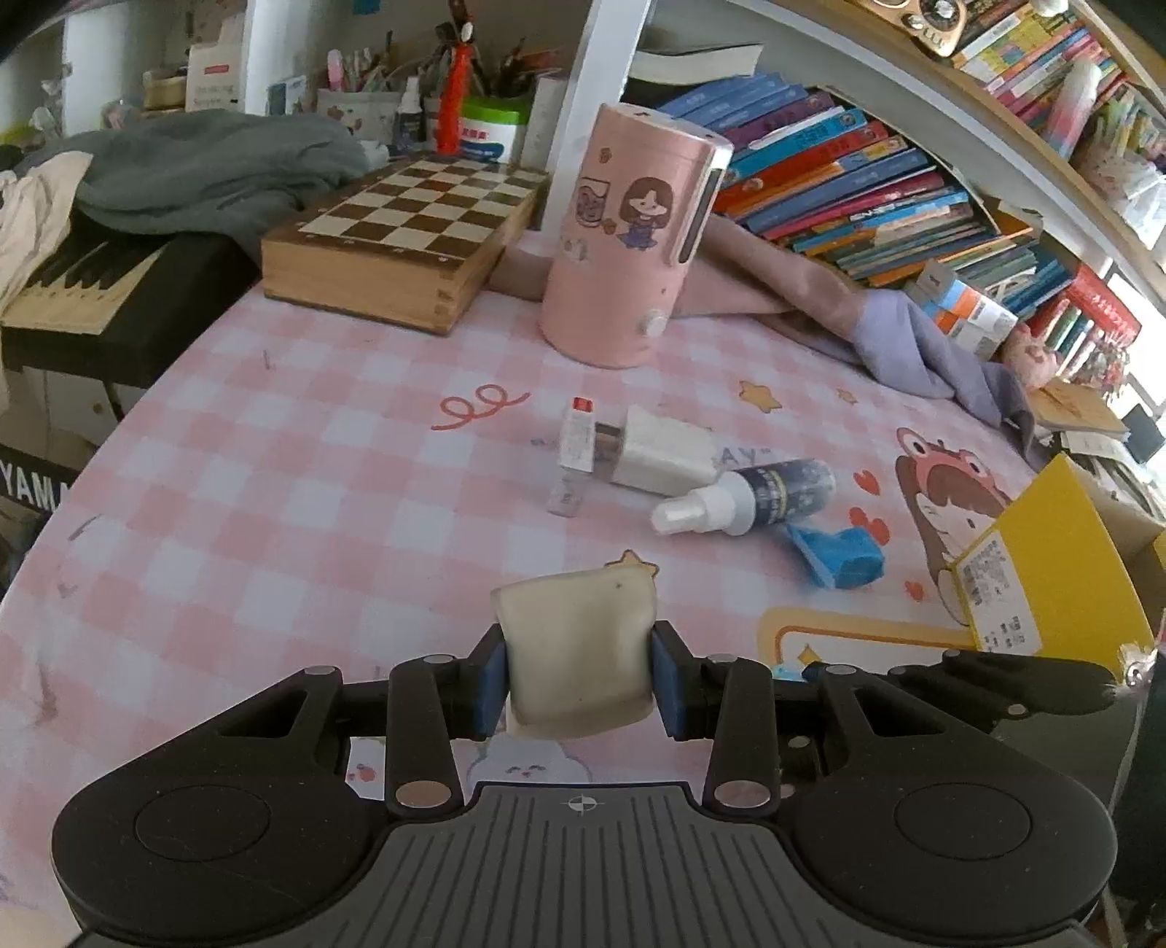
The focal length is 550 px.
Operator: Someone says the small bottle at (750, 498) is farther from the camera than the white foam block at (576, 633). Are they right?
Robot: yes
Operator: In a depth map coloured red for near and blue for far, would the small bottle at (750, 498) be bluer than the white foam block at (576, 633)?
Robot: yes
